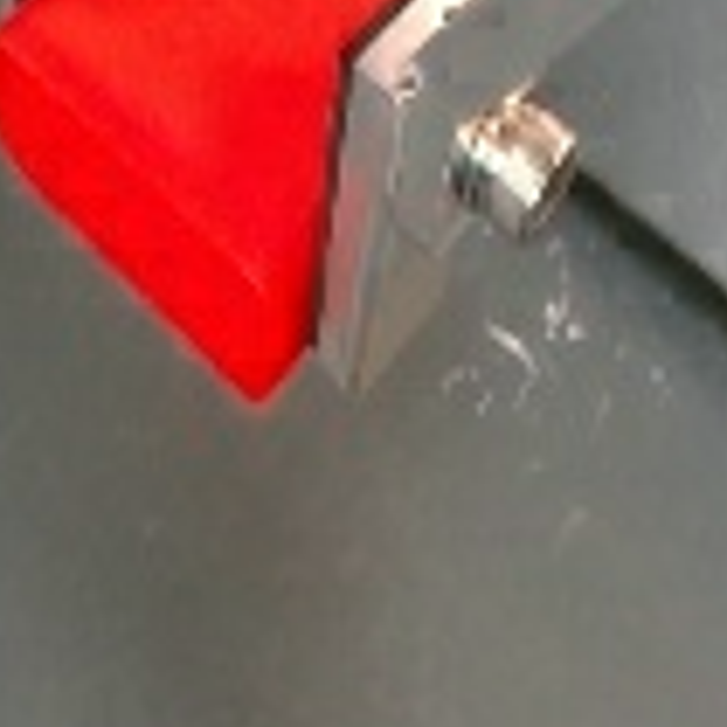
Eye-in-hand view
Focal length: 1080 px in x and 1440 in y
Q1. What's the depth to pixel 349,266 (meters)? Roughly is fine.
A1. That's 0.12 meters.

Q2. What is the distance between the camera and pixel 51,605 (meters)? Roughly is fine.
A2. Around 0.21 meters.

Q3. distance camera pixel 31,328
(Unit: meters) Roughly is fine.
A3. Roughly 0.24 meters from the viewpoint.

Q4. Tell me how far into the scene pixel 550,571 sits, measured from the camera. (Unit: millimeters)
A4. I'd say 242 millimeters.

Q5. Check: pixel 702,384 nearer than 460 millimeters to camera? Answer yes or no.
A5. yes

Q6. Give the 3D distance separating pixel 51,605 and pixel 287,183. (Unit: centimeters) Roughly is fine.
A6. They're about 11 centimeters apart.

